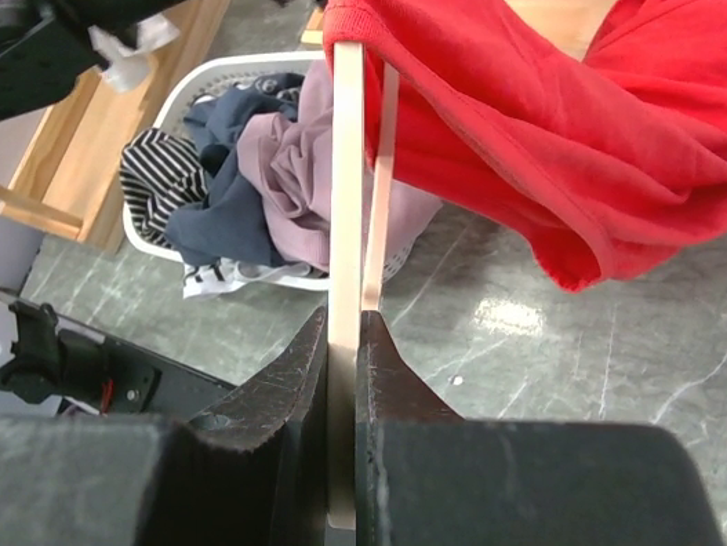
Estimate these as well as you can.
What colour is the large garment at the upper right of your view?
The garment is bright red.
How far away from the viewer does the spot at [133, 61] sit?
Around 26.5 inches.
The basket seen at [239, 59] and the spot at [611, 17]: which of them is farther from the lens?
The basket seen at [239, 59].
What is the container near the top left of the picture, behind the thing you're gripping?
A white laundry basket
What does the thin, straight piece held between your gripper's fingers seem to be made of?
It seems to be made of light-coloured wood.
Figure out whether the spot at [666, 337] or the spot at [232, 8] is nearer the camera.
The spot at [666, 337].
